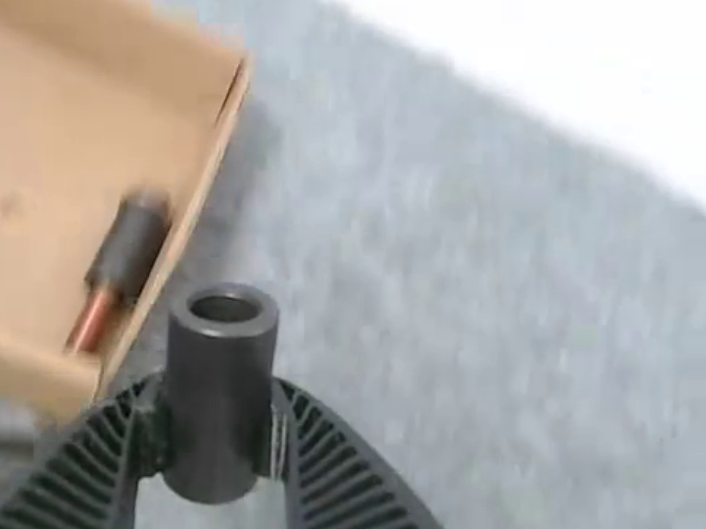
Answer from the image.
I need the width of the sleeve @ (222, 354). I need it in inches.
around 0.7 in
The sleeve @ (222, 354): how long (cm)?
around 4.1 cm
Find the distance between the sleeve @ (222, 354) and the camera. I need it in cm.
around 10.6 cm
